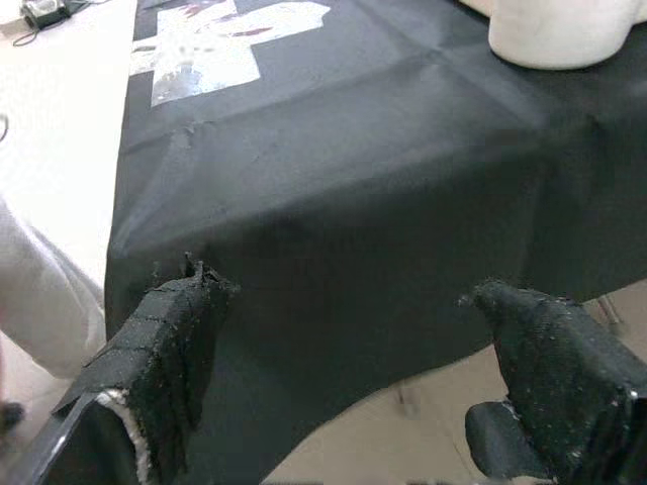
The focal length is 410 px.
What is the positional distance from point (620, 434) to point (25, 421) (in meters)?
1.093

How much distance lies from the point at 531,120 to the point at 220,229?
20.8 cm

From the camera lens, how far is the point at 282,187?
0.834ft

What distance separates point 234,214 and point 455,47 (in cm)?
23.6

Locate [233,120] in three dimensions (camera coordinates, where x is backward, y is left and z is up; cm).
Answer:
(-31.5, 7.4, 9.4)

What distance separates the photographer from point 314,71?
34.8 centimetres

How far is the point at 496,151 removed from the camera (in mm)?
257

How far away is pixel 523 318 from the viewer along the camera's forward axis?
0.089m

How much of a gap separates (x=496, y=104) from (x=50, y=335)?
0.881 meters

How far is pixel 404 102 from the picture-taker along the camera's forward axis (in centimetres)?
29.7

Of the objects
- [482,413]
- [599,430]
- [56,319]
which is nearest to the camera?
[599,430]

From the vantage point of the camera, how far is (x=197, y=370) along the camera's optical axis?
0.082m

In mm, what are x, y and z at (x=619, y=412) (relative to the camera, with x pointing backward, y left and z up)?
(-62, -44, -25)

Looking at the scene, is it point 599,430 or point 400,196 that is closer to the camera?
point 599,430

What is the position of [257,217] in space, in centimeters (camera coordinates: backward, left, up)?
(-24.6, 4.3, 1.5)

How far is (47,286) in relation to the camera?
0.758 meters

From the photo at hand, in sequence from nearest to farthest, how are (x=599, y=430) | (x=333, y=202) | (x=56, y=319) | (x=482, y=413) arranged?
(x=599, y=430)
(x=482, y=413)
(x=333, y=202)
(x=56, y=319)

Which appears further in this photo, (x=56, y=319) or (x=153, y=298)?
(x=56, y=319)

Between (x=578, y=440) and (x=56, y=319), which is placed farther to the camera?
(x=56, y=319)

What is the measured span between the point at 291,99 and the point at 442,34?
0.495 feet

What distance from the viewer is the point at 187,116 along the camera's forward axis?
13.07 inches

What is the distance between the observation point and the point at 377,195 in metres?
0.252
